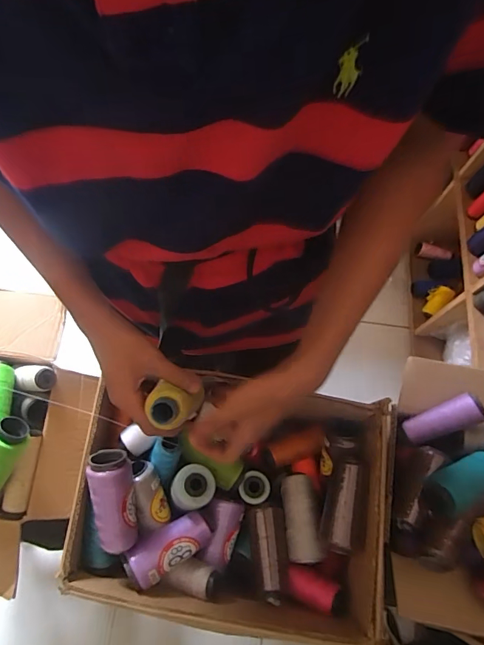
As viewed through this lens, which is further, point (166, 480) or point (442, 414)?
point (442, 414)

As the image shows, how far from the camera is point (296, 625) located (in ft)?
1.562

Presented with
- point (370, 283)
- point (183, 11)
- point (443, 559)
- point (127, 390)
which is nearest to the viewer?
point (183, 11)

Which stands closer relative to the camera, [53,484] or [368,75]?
[368,75]

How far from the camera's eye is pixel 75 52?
0.210m

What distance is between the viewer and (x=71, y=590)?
46.1 centimetres

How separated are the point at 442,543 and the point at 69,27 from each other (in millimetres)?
630

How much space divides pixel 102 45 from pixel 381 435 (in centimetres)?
50.3

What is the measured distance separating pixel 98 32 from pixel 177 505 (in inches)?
20.73

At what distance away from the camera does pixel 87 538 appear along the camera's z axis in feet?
1.707

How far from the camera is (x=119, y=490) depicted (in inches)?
18.85

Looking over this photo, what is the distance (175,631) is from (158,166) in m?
1.259

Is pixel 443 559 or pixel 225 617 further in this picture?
pixel 443 559

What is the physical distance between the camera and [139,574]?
0.477 metres

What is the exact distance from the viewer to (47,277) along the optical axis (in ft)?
1.303

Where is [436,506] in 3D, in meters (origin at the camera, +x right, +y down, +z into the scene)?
(0.237, 0.230, 0.537)

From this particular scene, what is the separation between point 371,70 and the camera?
9.01 inches

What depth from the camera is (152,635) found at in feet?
3.540

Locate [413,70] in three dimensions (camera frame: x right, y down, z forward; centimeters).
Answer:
(8.4, -12.4, 22.5)

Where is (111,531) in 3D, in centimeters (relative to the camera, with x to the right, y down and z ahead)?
(-15.7, 24.9, 47.8)

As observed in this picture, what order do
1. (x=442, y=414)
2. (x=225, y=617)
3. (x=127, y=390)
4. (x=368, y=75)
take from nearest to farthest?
(x=368, y=75)
(x=127, y=390)
(x=225, y=617)
(x=442, y=414)

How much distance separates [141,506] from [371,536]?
0.288 m

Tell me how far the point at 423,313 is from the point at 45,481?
3.889 feet
